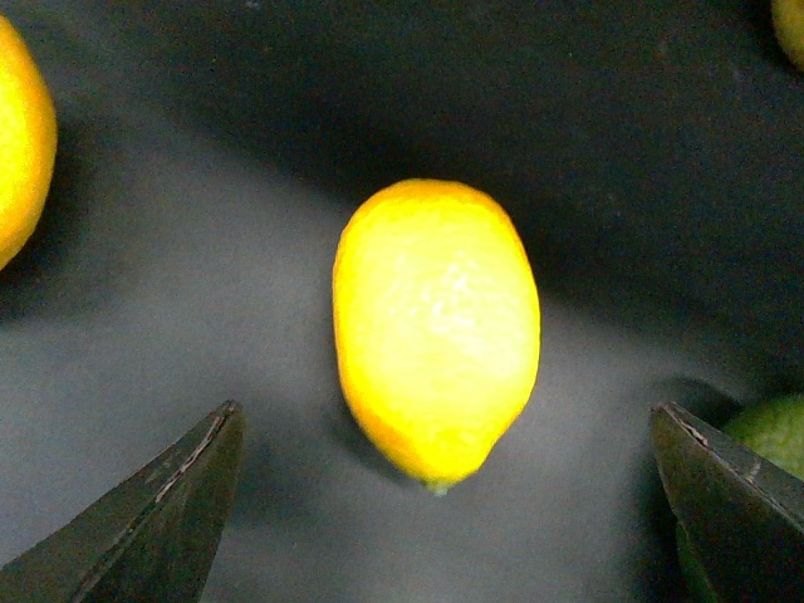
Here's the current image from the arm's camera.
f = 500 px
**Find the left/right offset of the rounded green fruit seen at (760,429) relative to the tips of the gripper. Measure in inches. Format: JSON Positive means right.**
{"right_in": 4.1}

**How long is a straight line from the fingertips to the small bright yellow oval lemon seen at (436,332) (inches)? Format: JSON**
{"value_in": 1.1}

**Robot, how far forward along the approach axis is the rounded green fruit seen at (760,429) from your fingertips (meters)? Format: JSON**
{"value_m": 0.040}

